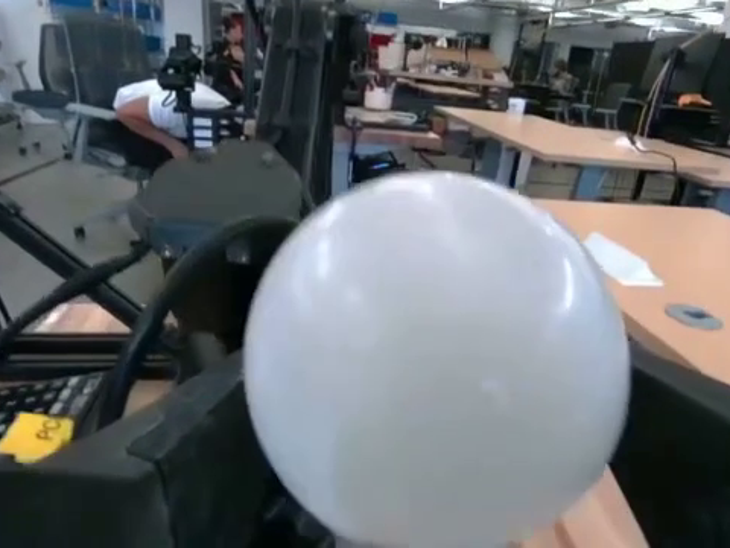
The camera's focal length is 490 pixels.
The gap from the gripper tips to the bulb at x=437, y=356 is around 0.039 m.
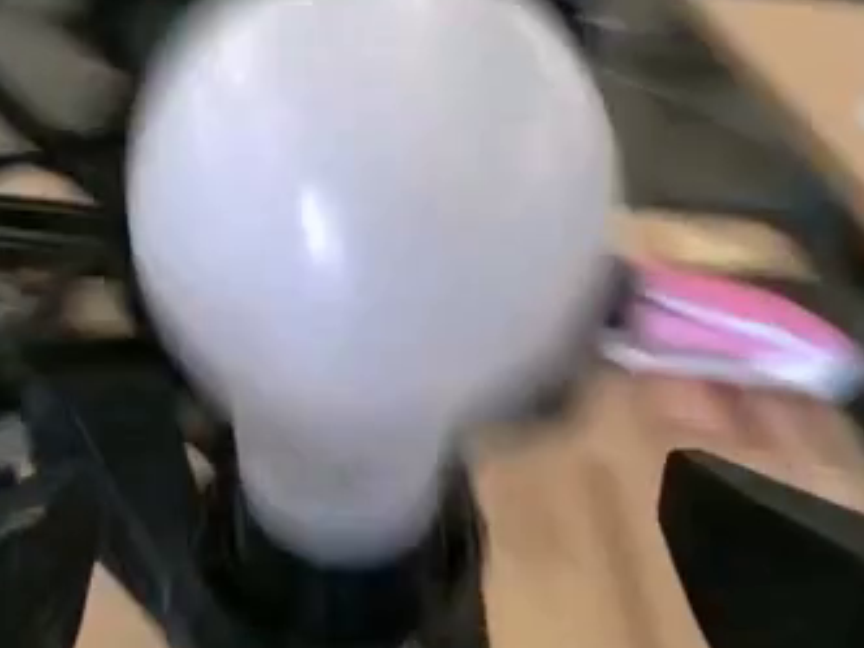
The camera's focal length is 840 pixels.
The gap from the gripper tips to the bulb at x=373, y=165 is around 0.043 m.
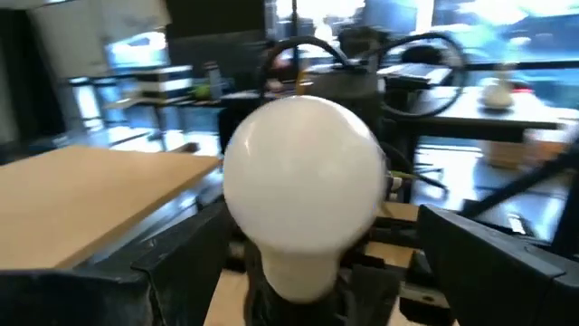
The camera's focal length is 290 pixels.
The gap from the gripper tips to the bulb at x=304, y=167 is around 0.020 m.
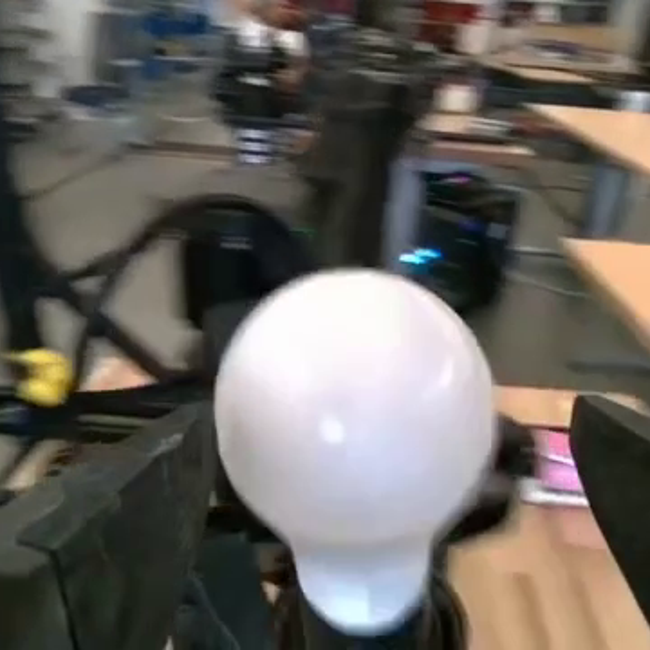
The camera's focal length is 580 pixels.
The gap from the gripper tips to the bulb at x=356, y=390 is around 0.011 m.
